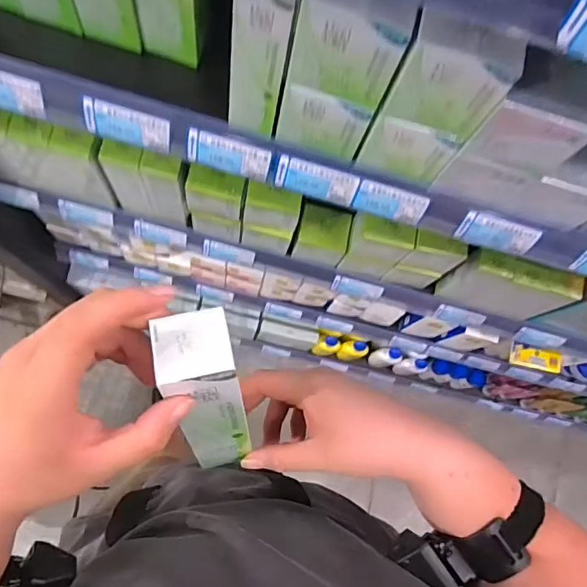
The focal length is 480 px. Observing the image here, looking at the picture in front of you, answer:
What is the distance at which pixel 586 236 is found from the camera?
1.674ft

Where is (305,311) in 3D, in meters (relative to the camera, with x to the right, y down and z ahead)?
(0.028, 0.047, 1.075)

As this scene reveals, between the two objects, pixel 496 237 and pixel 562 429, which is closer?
pixel 496 237

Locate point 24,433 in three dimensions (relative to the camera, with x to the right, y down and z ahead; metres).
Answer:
(-0.128, 0.068, 0.222)

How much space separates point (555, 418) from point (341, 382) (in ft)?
4.42

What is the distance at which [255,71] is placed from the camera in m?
0.41

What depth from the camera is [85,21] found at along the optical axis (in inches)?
18.48

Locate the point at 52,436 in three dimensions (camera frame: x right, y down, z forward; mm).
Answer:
(-116, 70, 225)

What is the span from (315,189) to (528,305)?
1.367 ft

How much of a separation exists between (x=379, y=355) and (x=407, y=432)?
3.194 ft

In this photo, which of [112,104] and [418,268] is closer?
[112,104]

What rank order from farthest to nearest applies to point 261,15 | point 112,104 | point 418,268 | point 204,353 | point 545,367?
1. point 545,367
2. point 418,268
3. point 112,104
4. point 261,15
5. point 204,353

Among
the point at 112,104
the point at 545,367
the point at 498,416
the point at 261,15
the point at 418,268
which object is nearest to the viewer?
the point at 261,15

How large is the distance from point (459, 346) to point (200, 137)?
77.2 cm

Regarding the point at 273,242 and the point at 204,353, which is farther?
the point at 273,242

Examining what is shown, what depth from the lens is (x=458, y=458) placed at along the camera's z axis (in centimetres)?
32.2

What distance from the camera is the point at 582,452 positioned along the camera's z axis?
1451 millimetres

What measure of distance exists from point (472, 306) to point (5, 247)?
830mm

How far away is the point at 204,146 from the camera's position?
0.50m

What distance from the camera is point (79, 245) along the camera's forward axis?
1.01m

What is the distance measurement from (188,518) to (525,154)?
39.6 cm

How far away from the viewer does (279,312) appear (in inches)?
43.50

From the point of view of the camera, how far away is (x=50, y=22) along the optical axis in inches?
18.96
